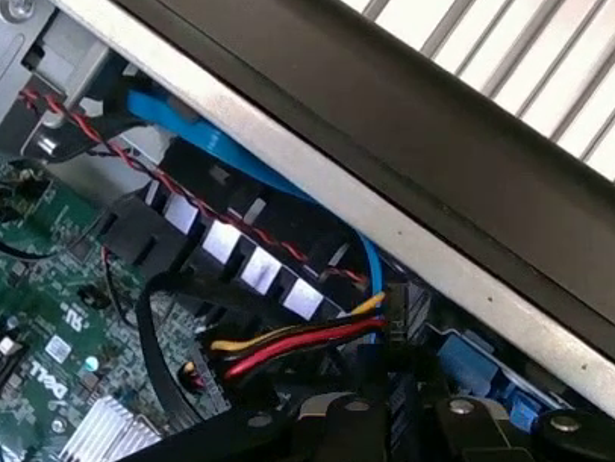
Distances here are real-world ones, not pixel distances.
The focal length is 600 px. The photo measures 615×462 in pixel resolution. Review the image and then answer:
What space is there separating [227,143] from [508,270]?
85 mm

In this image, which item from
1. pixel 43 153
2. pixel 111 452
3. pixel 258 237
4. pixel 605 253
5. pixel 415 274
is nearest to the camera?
pixel 605 253

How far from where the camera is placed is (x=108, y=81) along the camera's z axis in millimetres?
195

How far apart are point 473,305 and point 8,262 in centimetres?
30.2

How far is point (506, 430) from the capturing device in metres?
0.10

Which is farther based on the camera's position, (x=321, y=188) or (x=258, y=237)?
(x=258, y=237)

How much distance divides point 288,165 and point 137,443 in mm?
233

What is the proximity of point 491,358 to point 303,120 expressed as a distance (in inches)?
3.28

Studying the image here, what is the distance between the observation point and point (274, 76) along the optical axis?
160 millimetres

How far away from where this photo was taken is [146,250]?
25.7cm

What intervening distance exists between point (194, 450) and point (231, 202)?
14.9cm

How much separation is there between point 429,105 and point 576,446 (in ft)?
0.29

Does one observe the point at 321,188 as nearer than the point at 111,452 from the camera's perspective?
Yes

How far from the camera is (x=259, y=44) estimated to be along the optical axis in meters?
0.16

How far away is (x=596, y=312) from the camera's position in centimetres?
14.3

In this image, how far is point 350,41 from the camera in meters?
0.16

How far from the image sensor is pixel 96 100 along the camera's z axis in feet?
0.66

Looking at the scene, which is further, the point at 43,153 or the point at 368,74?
the point at 43,153

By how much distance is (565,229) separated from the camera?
0.14 metres

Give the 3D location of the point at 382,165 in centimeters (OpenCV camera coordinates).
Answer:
(2.0, -1.7, 15.5)

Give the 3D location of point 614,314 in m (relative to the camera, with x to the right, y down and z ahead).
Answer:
(0.075, 0.020, 0.141)

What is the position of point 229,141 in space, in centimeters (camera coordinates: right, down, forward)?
(-2.2, -2.6, 17.1)

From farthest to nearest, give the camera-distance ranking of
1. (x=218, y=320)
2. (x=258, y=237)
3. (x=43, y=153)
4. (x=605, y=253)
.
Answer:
(x=218, y=320) → (x=258, y=237) → (x=43, y=153) → (x=605, y=253)
